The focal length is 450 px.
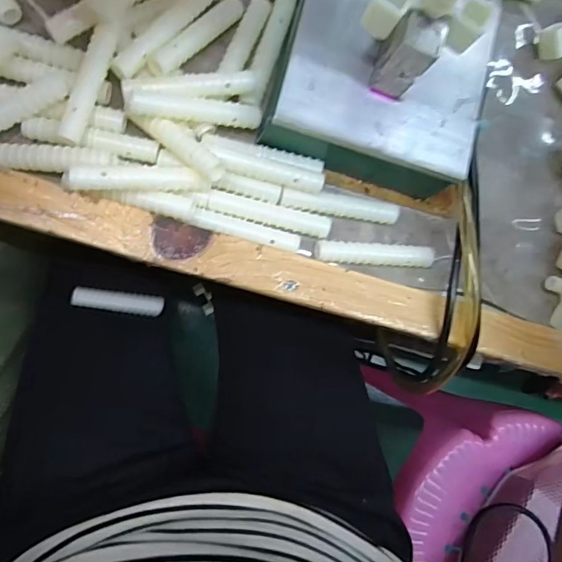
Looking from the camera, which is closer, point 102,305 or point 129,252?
point 129,252

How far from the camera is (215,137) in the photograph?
28.4cm

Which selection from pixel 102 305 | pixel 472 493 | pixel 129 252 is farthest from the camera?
pixel 472 493

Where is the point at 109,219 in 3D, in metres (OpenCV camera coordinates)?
(-0.100, -0.036, 0.259)

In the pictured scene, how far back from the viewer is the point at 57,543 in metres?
0.335

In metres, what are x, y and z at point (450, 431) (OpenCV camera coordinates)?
(0.212, 0.189, 0.583)

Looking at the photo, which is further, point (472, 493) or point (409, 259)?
point (472, 493)

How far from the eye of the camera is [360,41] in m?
0.269

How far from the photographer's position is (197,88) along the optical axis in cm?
27.0

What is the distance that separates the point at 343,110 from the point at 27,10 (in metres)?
0.212

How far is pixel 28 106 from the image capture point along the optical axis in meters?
0.256

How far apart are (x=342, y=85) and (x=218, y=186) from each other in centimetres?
9.5

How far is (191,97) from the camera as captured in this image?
26.9 centimetres

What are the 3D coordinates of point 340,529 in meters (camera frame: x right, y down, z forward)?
(0.046, 0.195, 0.362)

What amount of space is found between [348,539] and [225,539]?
0.324 ft

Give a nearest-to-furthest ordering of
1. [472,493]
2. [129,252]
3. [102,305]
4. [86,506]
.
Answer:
[129,252]
[86,506]
[102,305]
[472,493]

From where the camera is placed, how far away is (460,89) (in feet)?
0.930

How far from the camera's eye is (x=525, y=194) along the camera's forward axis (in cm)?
34.8

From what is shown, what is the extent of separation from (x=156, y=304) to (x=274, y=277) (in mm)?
191

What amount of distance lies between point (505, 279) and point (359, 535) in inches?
9.00

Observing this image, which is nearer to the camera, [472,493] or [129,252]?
[129,252]

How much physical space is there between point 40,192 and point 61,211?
1.6 centimetres

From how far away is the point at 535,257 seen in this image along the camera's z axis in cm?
34.1
